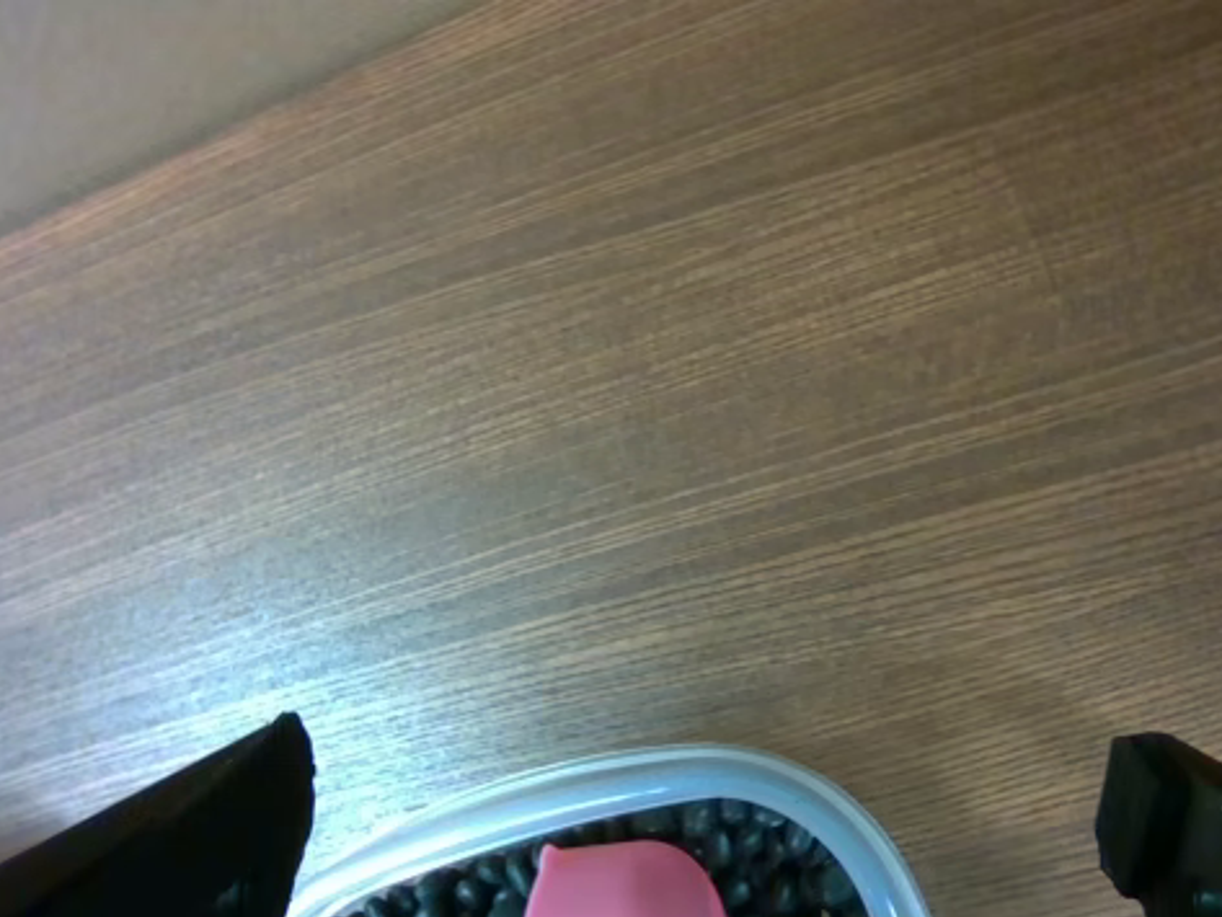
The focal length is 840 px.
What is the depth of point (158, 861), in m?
0.07
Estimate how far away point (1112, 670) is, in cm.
22.7
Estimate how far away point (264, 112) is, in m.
0.35
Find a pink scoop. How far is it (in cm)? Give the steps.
Location: (629, 887)
Edges: (536, 884), (711, 884)
Apparent size = 711 - 536 = 175 px
Actual size ≈ 4.0 cm
Distance from the camera = focal length · actual size / apparent size = 840 · 4.0 / 175 = 19.2 cm
